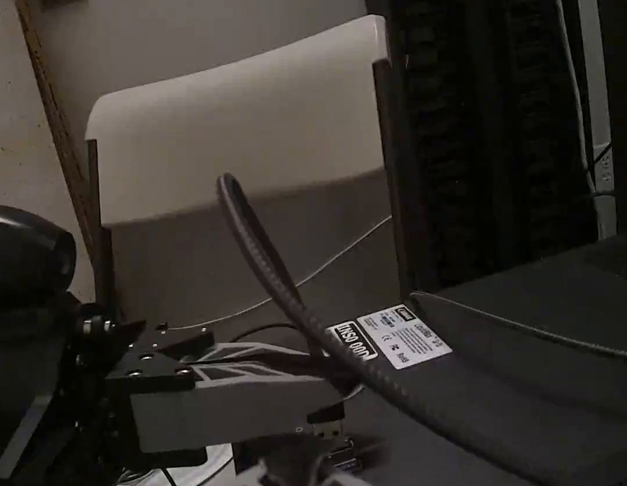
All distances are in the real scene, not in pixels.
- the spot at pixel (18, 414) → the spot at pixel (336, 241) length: 999 millimetres
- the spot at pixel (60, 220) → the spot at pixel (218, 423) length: 808 millimetres
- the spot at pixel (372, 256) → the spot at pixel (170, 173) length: 491 millimetres
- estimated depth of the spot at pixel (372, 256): 1183 millimetres
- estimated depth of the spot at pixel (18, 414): 181 millimetres
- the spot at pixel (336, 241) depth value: 1166 millimetres
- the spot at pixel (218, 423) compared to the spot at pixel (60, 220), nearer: the spot at pixel (218, 423)
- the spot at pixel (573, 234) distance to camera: 1148 millimetres
